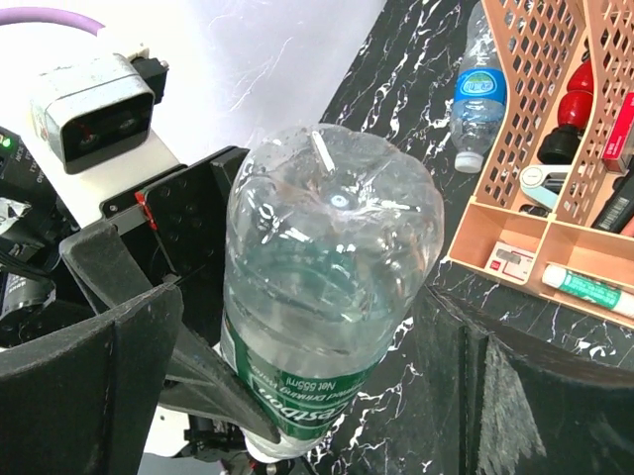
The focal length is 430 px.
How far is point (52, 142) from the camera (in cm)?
17.7
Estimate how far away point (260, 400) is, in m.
0.177
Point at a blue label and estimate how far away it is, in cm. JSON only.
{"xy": [480, 83], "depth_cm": 50.5}
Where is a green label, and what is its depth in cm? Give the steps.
Position in the image: (591, 291)
Edge pixels: (564, 281), (618, 300)
Size in the image = sqrt((618 - 564)**2 + (300 - 281)**2) = 57 px
Actual size ~ 4.6 cm
Distance = focal length * actual size / size in the image = 430 * 4.6 / 57 = 34.7 cm
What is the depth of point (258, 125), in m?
0.778
